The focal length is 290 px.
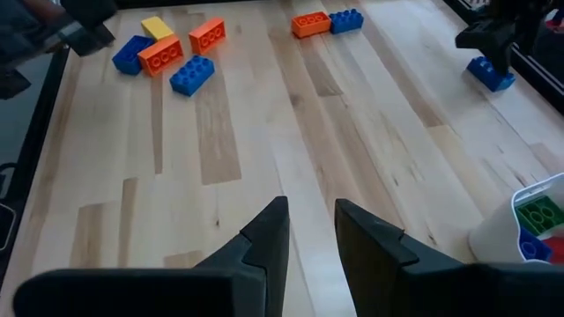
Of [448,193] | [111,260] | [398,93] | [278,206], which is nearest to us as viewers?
[278,206]

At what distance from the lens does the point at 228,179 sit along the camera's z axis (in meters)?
0.339

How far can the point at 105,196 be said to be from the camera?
31.7cm

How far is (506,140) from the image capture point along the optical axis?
39.7 cm

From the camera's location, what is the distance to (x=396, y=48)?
50.6 cm

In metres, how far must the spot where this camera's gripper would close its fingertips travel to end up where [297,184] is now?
0.231

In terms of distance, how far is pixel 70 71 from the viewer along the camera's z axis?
0.427 m

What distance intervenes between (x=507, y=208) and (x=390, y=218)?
107 mm

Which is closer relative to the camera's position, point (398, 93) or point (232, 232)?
point (232, 232)

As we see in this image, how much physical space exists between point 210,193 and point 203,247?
0.063m

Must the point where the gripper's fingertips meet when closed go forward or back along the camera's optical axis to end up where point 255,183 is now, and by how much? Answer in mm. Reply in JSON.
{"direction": "forward", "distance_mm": 228}

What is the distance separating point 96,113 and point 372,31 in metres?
0.477

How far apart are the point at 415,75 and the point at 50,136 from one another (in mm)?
532

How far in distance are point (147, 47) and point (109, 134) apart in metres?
0.156

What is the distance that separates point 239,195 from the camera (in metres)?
0.327

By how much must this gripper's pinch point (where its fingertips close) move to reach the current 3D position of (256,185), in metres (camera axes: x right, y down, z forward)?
(-0.045, 0.011, 0.227)

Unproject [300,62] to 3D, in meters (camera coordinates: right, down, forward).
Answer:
(0.022, -0.161, 0.469)

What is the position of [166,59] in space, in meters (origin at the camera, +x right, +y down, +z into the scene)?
(-0.184, -0.155, 0.439)

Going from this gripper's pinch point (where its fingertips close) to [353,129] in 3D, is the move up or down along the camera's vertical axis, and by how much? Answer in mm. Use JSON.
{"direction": "up", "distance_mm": 62}

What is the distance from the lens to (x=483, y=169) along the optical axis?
366mm

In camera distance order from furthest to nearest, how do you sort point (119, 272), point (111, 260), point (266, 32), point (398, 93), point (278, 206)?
1. point (266, 32)
2. point (398, 93)
3. point (111, 260)
4. point (278, 206)
5. point (119, 272)

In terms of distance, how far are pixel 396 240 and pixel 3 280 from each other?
362 mm

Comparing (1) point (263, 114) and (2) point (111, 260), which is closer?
(2) point (111, 260)

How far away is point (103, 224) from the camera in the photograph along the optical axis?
0.983ft

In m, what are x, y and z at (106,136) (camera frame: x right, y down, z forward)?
(-0.231, -0.031, 0.364)

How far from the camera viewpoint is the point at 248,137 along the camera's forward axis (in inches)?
14.77

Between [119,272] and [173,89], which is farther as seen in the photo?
[173,89]
